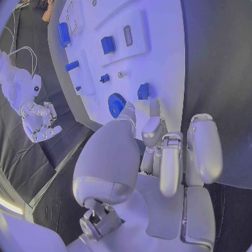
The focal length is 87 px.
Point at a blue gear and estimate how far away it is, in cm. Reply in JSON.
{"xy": [116, 104], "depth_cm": 19.1}
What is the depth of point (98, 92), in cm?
23.5
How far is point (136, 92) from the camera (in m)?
0.161
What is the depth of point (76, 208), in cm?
49.6
